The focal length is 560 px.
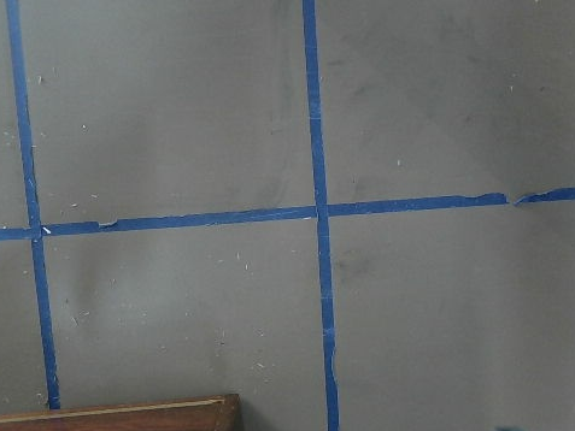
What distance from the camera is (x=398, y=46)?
0.462 meters

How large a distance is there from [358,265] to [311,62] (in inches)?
6.78

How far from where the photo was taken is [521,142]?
46.7 centimetres

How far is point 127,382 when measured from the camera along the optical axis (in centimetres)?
47.9

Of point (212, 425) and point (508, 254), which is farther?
point (508, 254)

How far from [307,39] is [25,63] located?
0.764ft

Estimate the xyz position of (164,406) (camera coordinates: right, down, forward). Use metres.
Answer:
(-0.105, 0.164, 0.471)

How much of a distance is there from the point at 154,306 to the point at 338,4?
0.959ft

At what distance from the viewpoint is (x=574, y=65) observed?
463mm

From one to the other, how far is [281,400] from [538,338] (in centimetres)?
22.6

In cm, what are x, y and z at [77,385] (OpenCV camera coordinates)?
(-18.4, 15.0, 48.0)

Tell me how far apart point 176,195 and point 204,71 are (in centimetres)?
10.4

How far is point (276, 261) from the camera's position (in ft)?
1.551

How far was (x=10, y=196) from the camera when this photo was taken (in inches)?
18.48

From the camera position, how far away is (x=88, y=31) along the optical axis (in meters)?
0.461

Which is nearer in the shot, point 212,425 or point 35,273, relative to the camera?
point 212,425

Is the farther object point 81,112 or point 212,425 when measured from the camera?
point 81,112

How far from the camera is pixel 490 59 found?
463 mm

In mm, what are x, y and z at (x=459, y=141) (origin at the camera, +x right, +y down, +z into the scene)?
(141, -61, 467)

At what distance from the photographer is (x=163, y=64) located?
0.463m

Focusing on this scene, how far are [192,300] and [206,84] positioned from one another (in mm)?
181
